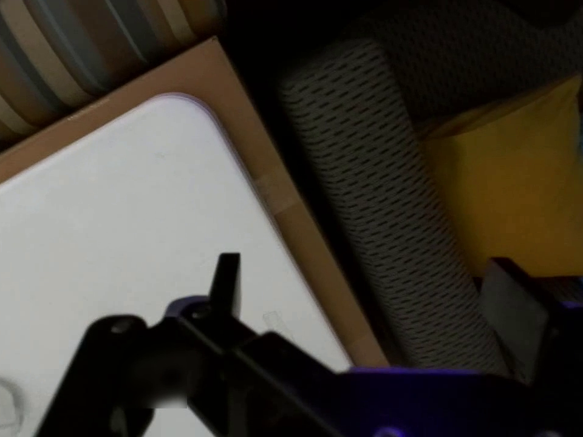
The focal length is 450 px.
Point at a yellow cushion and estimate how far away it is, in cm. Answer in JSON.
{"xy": [513, 178], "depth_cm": 59.1}
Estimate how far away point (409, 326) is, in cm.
61.1
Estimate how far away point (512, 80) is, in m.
0.68
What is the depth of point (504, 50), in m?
0.67
